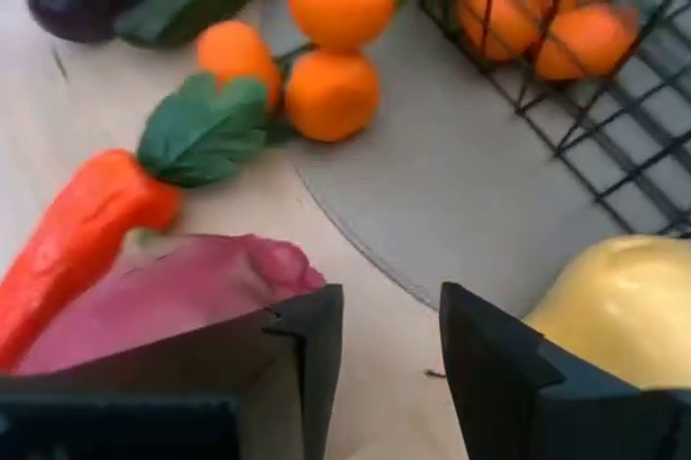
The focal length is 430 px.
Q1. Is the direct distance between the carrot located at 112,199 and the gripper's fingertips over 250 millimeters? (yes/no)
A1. no

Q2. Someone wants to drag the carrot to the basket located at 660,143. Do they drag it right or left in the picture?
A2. right

